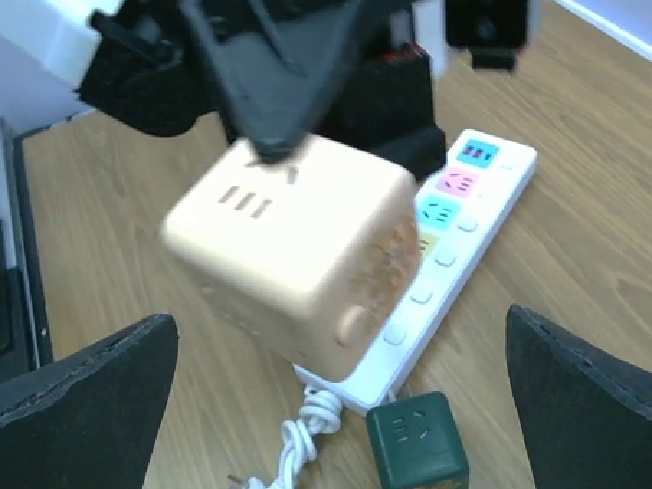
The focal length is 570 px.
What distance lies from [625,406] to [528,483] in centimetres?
34.7

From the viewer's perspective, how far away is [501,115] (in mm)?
614

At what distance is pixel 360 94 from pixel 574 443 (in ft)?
0.630

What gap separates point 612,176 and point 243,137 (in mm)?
469

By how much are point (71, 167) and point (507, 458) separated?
1.897 ft

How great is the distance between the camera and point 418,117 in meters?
0.279

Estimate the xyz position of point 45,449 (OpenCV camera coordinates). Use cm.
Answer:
(-4.4, 3.2, 9.1)

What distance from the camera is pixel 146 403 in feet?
0.429

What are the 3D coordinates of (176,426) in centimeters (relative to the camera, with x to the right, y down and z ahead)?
(-12.0, 14.6, 46.1)

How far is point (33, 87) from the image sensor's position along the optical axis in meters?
0.777

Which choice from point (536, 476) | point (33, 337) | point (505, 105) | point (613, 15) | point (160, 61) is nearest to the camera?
point (536, 476)

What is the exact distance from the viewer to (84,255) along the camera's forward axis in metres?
0.597

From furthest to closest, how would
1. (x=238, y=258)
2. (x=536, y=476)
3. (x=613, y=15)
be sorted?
(x=613, y=15) > (x=238, y=258) > (x=536, y=476)

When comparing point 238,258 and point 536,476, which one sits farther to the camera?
point 238,258

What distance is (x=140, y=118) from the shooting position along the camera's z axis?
34.3 centimetres

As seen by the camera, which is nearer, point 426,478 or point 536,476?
point 536,476

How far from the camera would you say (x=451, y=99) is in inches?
25.37

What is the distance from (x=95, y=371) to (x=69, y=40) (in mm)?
261

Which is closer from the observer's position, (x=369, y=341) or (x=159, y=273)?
(x=369, y=341)

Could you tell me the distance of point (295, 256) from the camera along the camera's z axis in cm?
15.1

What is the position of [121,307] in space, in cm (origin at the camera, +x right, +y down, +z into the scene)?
(-19.2, 5.9, 54.7)

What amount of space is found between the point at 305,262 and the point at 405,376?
1.021 ft

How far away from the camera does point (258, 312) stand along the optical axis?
16.3 centimetres
